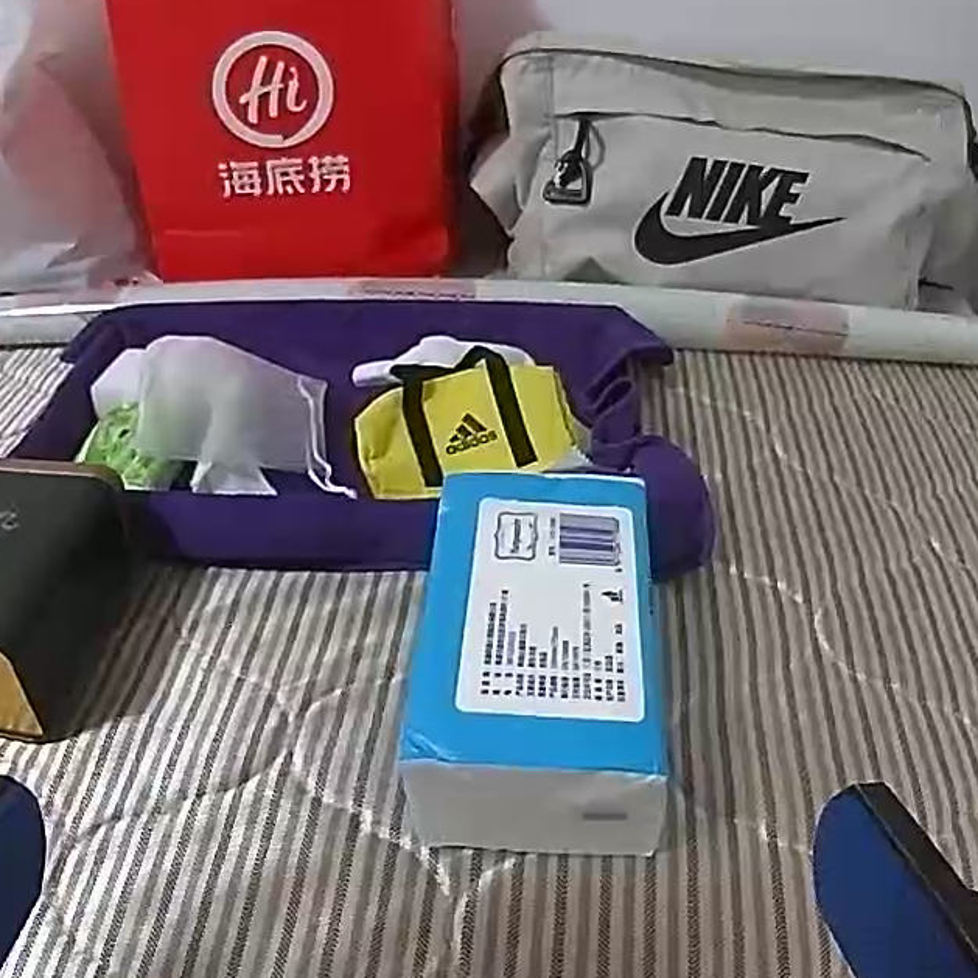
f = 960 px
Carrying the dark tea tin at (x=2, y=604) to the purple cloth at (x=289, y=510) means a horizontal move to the right in the frame.
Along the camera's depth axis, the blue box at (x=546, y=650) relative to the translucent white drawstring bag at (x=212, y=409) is closer.
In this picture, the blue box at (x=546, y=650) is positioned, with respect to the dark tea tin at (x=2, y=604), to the right.
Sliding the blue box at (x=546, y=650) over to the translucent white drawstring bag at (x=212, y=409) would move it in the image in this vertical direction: up.
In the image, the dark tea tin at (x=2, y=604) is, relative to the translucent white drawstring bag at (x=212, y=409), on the left.
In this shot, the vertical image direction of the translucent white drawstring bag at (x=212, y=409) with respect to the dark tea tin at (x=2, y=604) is up.
